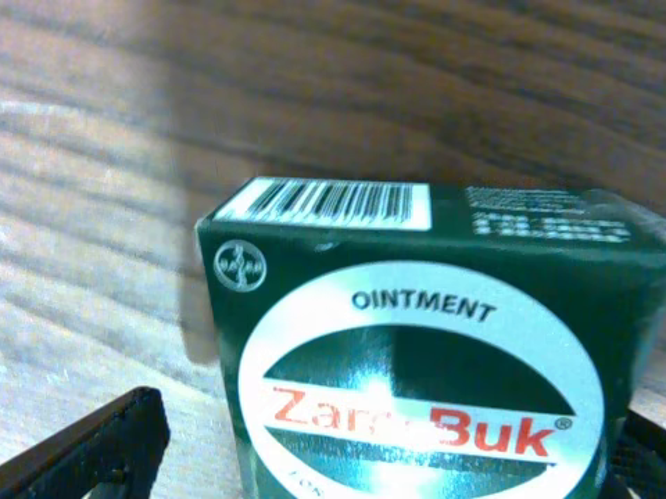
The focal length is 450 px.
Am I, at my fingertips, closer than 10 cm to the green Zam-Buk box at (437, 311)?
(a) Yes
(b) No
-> (a)
